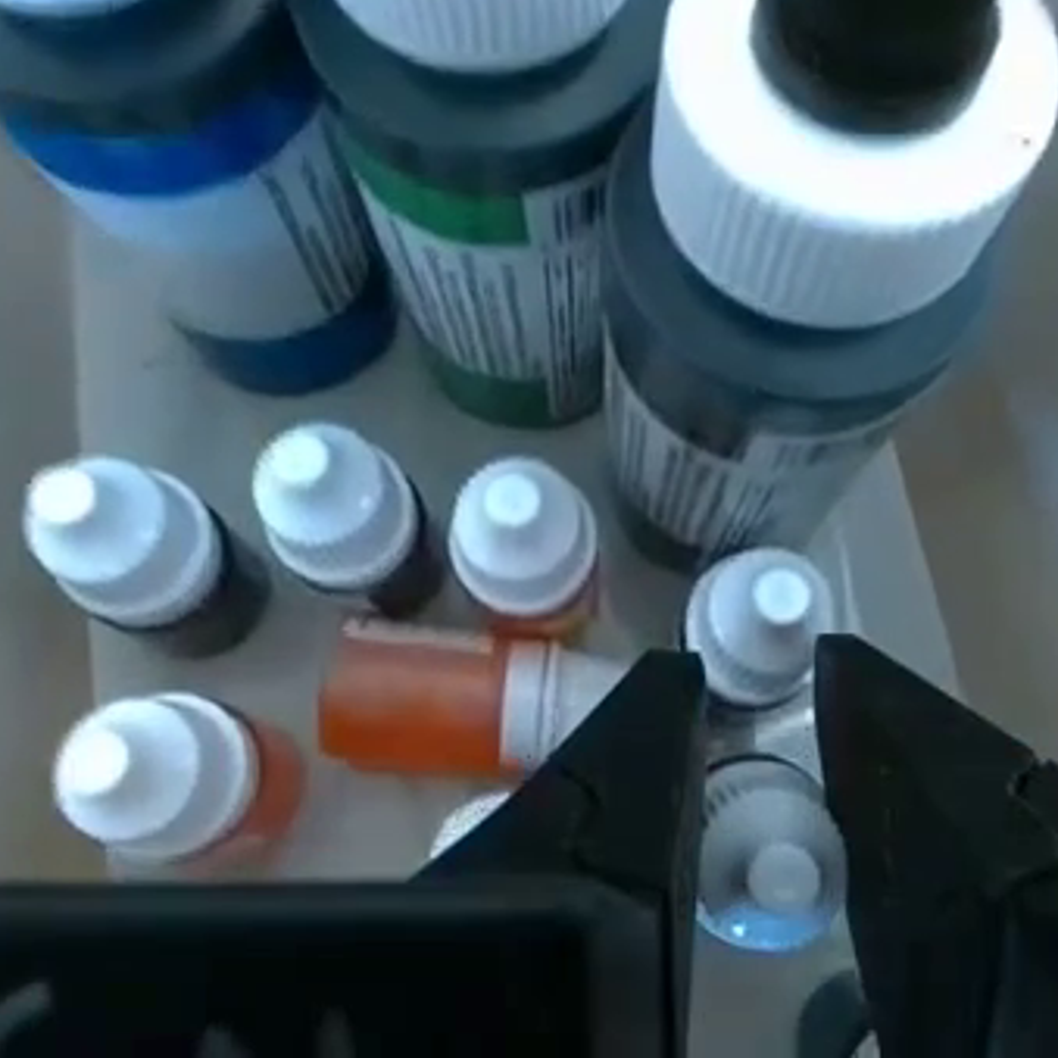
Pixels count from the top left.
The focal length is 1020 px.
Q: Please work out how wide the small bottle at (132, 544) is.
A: 0.7 inches.
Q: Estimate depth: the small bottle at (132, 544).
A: 4.4 inches.
